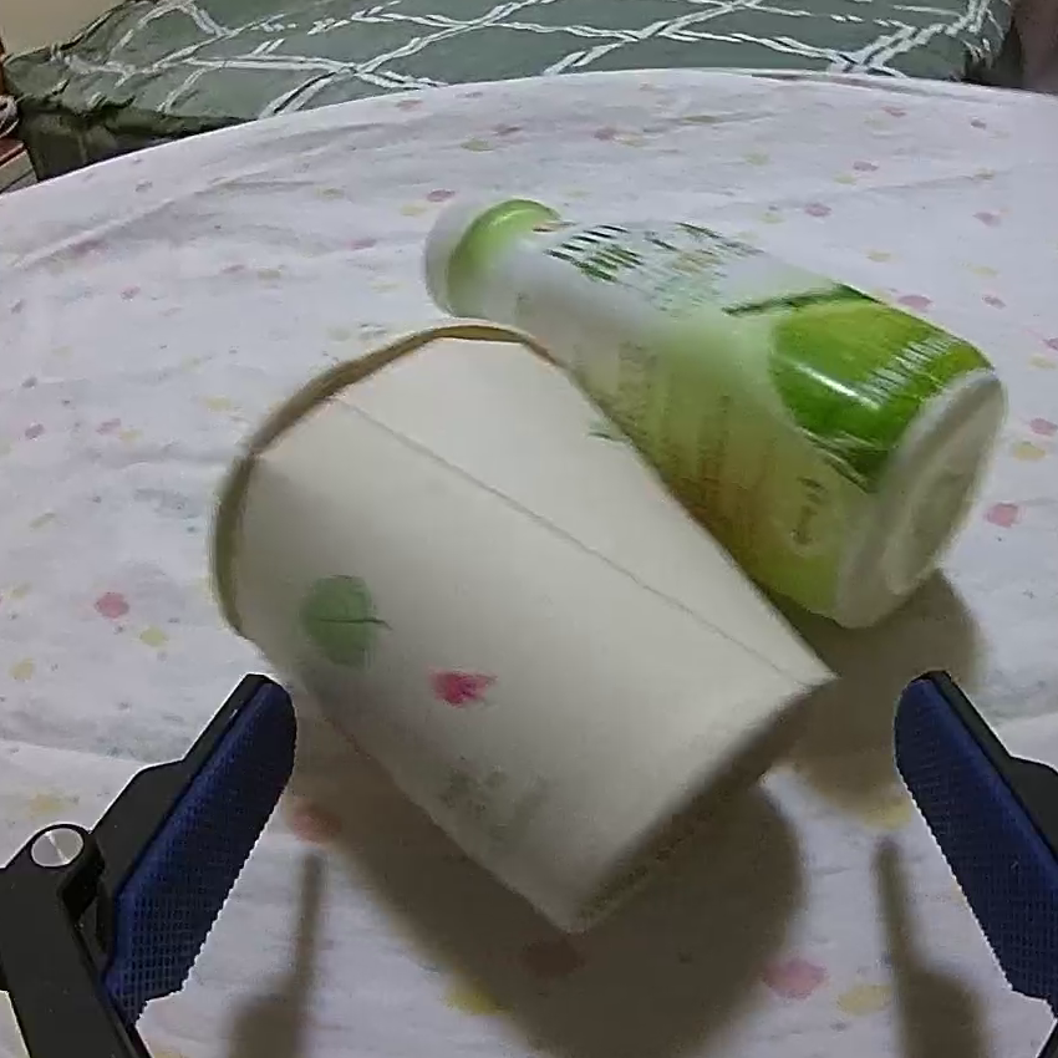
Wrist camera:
Q: If a plate must go to the right of both the white paper cup and the green-and-white plastic bottle at pixel (718, 395) in the image, which one must it go beside, the green-and-white plastic bottle at pixel (718, 395) or the white paper cup? Return JSON.
A: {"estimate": "the green-and-white plastic bottle"}
Q: If the white paper cup started tipping sideways toward the green-and-white plastic bottle at pixel (718, 395), which side of the white paper cup, left or right as the camera sees it, would need a brace? Return JSON.
A: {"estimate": "right"}
Q: If a horizontal line sweeps up the photo from its bottom edge, which would it touch first, the green-and-white plastic bottle at pixel (718, 395) or the white paper cup? Return JSON.
A: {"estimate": "the white paper cup"}
